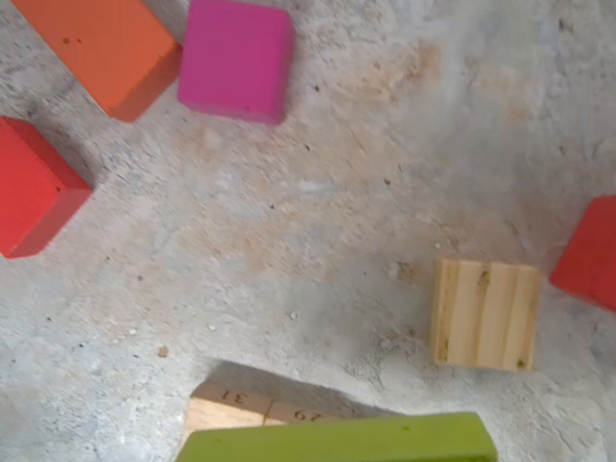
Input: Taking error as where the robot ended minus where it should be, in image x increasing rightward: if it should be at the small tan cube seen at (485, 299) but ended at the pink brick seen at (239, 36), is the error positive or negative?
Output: negative
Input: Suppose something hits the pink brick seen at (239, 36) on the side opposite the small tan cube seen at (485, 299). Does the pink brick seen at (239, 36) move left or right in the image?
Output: right
